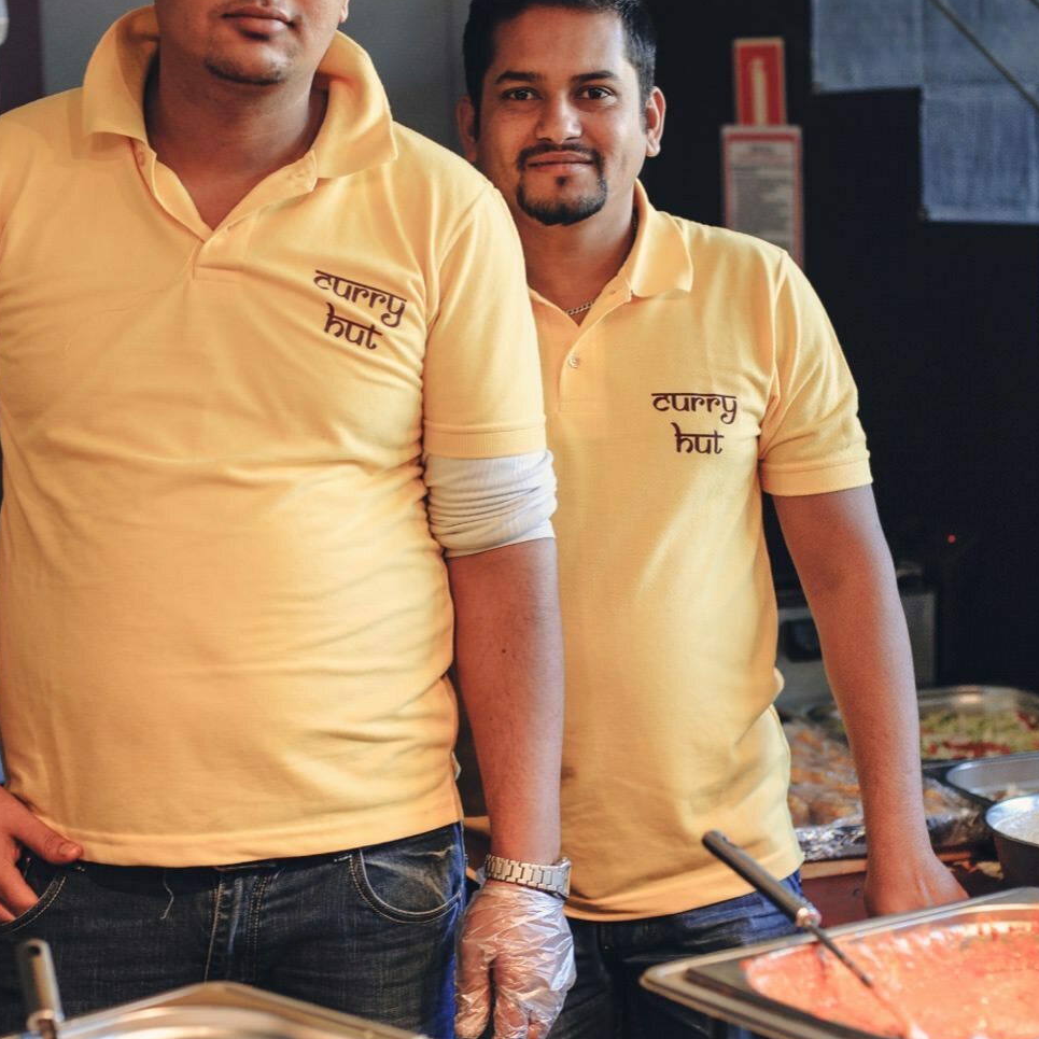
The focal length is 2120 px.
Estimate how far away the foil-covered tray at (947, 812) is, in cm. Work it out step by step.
Endpoints: (789, 810), (982, 810)
Actual span ≈ 25.8 cm
Span in the image = 982 - 789 = 193 px
Distance from the camera = focal length × actual span / span in the image = 2120 × 25.8 / 193 = 283.4 cm
